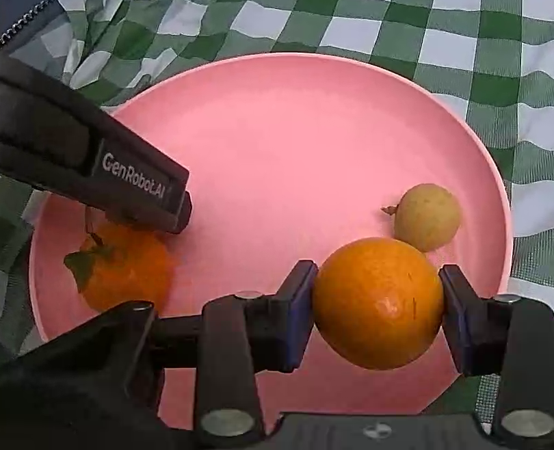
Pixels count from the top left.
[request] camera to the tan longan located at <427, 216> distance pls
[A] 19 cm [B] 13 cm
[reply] [A] 19 cm
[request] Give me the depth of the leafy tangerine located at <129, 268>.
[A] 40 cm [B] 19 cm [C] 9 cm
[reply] [B] 19 cm
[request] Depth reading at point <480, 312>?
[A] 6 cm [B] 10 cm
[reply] [B] 10 cm
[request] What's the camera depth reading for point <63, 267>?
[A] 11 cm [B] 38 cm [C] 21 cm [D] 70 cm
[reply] [C] 21 cm
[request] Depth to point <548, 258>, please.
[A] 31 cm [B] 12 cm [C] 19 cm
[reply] [C] 19 cm
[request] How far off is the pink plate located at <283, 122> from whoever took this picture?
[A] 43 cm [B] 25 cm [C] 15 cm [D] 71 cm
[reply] [B] 25 cm
